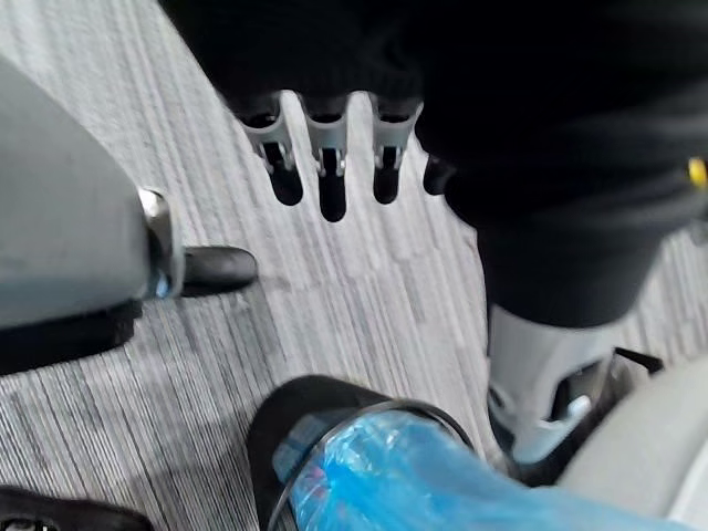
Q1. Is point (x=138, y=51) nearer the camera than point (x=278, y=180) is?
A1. no

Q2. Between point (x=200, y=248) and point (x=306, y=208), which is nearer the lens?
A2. point (x=200, y=248)

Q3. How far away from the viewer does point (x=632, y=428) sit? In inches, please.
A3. 20.5 inches

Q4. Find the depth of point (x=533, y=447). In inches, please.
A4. 3.0 inches

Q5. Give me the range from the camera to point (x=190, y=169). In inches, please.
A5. 17.6 inches

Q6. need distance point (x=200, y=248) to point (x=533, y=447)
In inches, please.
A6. 17.4 inches

